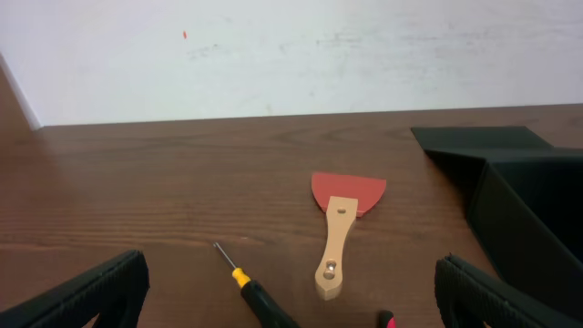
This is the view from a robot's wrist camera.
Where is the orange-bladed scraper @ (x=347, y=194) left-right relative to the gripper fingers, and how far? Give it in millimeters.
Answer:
Maybe 66 mm right.
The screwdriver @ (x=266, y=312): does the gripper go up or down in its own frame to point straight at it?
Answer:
Move the gripper down.
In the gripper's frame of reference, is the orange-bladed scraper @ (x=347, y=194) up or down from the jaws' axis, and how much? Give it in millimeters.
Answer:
It's 120 mm down.
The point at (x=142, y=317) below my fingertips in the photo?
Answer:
Yes.
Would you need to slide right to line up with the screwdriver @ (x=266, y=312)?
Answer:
No
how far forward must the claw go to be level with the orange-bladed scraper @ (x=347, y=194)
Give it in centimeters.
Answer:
24.0 cm or so.
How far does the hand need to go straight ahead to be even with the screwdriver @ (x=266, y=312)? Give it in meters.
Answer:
It's 0.092 m.
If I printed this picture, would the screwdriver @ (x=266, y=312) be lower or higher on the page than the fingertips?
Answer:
The screwdriver @ (x=266, y=312) is lower in the picture.
